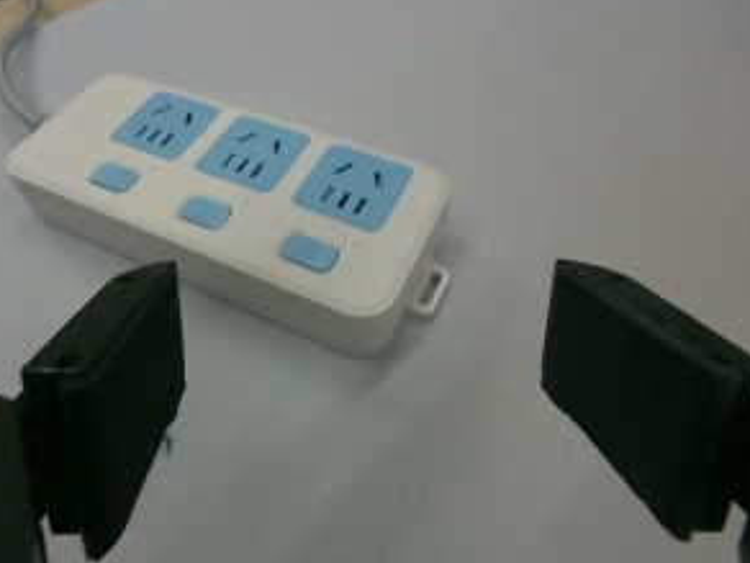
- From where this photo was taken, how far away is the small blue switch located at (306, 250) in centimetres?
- Around 18.4 cm
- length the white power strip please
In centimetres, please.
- Around 17.7 cm
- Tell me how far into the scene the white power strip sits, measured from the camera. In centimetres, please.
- Around 19.3 cm
